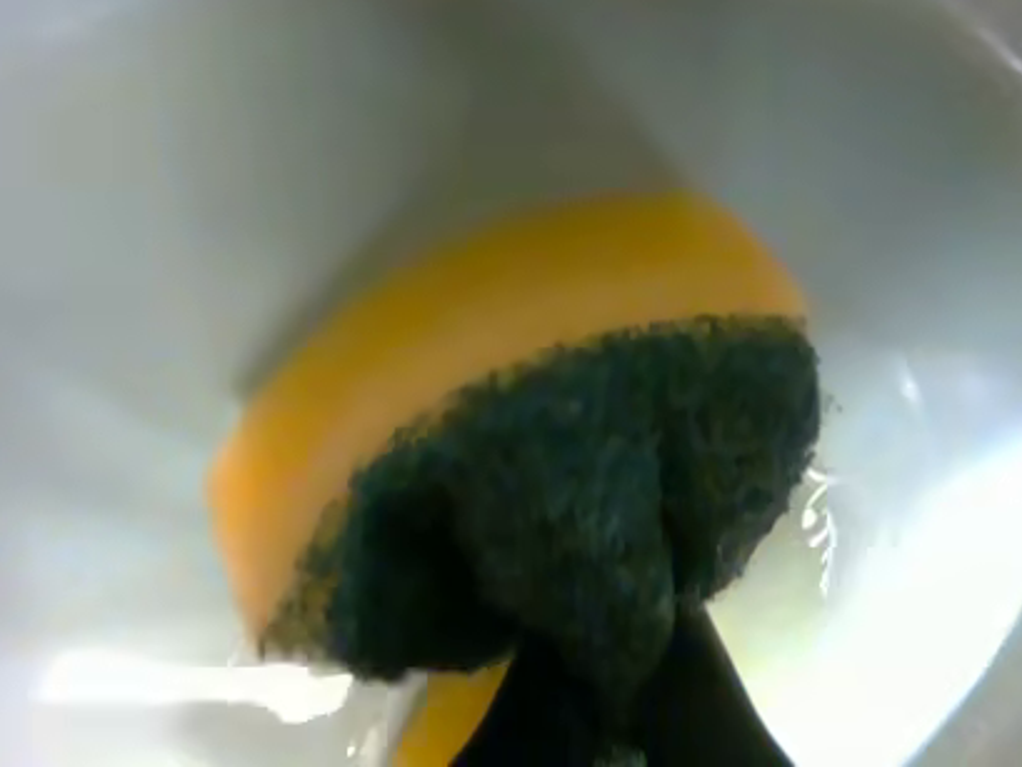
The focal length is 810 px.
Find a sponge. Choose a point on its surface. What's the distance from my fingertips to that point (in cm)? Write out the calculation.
Where the fingertips would meet: pixel (621, 605), depth ≈ 9.5 cm
Sponge: pixel (508, 470), depth ≈ 7.3 cm
Forward = object depth - fingertip depth = 7.3 - 9.5 = -2.2 cm
Right of the fingertips ≈ -1.0 cm
Down from the fingertips ≈ -2.0 cm
Straight-line distance = √(forward² + right² + down²) = √((-2.2)² + (-1.0)² + (-2.0)²) = 3.1 cm
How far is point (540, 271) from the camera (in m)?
0.080
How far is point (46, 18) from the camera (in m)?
0.064
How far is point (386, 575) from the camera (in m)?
0.081
